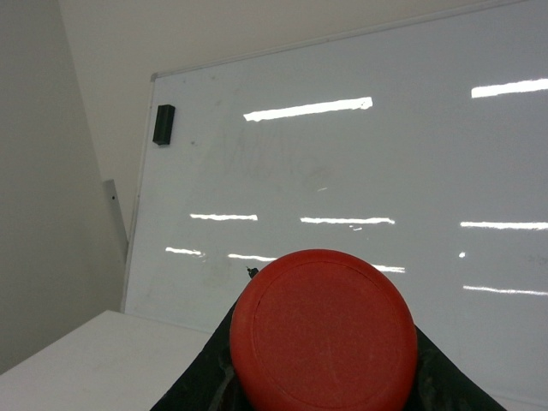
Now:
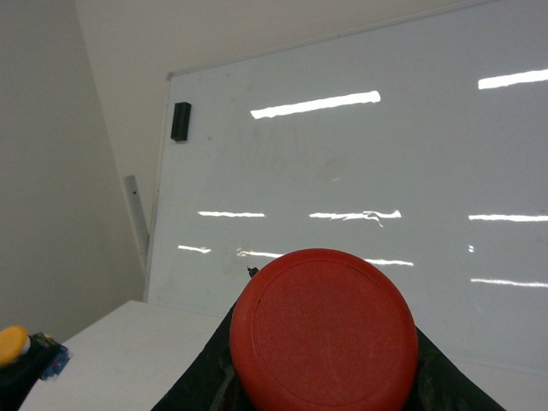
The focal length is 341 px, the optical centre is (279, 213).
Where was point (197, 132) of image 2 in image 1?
[180, 136]
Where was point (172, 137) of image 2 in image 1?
[154, 140]
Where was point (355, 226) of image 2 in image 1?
[346, 232]
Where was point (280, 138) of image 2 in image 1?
[266, 142]
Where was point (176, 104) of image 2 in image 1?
[160, 107]
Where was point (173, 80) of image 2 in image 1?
[157, 81]
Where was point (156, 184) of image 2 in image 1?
[136, 189]
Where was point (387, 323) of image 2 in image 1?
on the gripper
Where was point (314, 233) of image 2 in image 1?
[301, 241]
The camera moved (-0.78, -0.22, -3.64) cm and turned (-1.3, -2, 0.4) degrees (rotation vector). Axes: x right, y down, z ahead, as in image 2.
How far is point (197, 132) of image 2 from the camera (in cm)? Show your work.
Same point in image 1: (180, 136)
Lens distortion: small
Corrected for the turn = (180, 136) rotated by (1.3, 2, -0.4) degrees = (192, 129)
Parallax in x = 192 − 197 = -5 px, too small to triangulate
Depth ≈ 109.3 cm
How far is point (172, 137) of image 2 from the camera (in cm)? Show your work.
Same point in image 1: (154, 140)
Lens distortion: small
Corrected for the turn = (154, 140) rotated by (1.3, 2, -0.4) degrees = (166, 134)
Parallax in x = 166 − 172 = -6 px, too small to triangulate
Depth ≈ 111.0 cm
